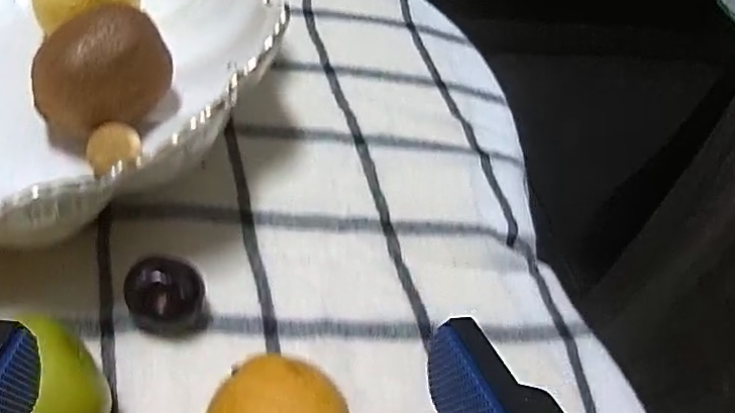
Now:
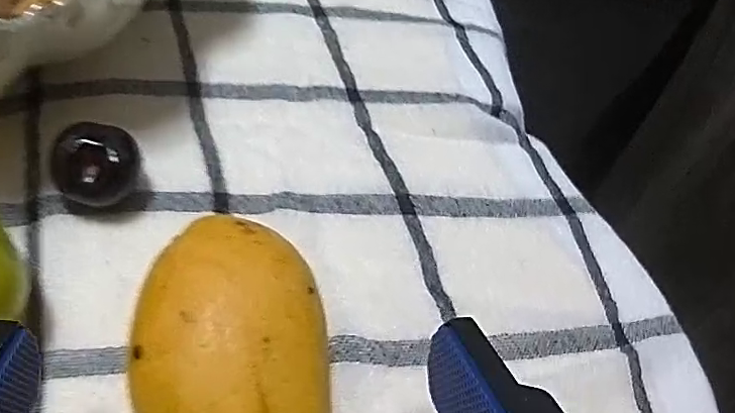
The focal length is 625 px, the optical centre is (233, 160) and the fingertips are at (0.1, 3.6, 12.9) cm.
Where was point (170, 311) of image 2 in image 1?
out of view
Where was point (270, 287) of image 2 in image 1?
out of view
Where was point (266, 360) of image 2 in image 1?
out of view
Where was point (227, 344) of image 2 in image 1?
out of view
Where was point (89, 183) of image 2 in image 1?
[160, 313]
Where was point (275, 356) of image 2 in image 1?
out of view
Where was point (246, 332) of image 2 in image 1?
out of view
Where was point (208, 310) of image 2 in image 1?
out of view
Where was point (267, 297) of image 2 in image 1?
out of view
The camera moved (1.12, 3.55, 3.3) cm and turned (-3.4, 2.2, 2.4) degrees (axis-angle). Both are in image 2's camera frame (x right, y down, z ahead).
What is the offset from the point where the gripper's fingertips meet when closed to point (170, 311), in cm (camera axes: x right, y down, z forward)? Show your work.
In image 1: out of view, so can't triangulate
Estimated depth ≈ 14.2 cm
Right of the camera = (x − centre x) × depth ÷ focal length = (170 − 233) × 14.2 ÷ 625 = -1.4 cm
Down from the camera = (y − centre y) × depth ÷ focal length = (311 − 160) × 14.2 ÷ 625 = 3.4 cm
Offset = (right, down, depth) − fingertips = (-1.4, 3.4, 14.2) − (0.1, 3.6, 12.9) = (-1.5, -0.2, 1.3) cm
Would the fingertips close on that exact spot? maybe
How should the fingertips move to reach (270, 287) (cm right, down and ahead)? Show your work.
In image 1: out of view, so can't triangulate
Estimated depth ≈ 14.4 cm
Right of the camera = (x − centre x) × depth ÷ focal length = (270 − 233) × 14.4 ÷ 625 = 0.9 cm
Down from the camera = (y − centre y) × depth ÷ focal length = (287 − 160) × 14.4 ÷ 625 = 2.9 cm
Offset = (right, down, depth) − fingertips = (0.9, 2.9, 14.4) − (0.1, 3.6, 12.9) = (0.8, -0.7, 1.5) cm
Would the fingertips close on that exact spot? no
